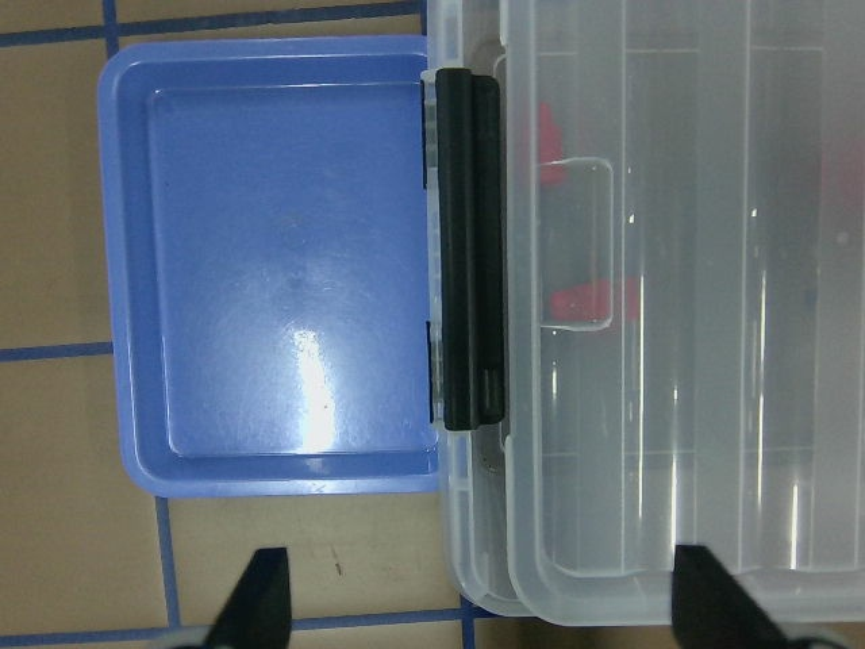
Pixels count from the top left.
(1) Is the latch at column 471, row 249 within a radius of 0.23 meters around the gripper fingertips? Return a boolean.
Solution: True
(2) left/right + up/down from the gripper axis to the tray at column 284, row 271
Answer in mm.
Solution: You'd move 129 millimeters to the left and 66 millimeters up.
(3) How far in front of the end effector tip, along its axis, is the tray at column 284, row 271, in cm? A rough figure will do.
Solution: I'd say 33 centimeters.
